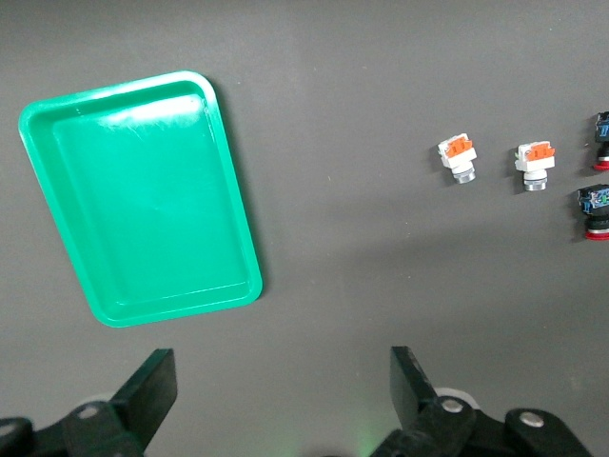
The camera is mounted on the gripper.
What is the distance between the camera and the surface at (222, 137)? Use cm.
~48.0 centimetres
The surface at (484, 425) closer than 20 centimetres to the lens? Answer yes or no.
yes
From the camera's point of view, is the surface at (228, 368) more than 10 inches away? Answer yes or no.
yes
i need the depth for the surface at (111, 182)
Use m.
~0.525 metres
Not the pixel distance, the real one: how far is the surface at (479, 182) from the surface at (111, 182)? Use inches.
~20.7 inches
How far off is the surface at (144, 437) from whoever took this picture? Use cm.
~12.5 centimetres
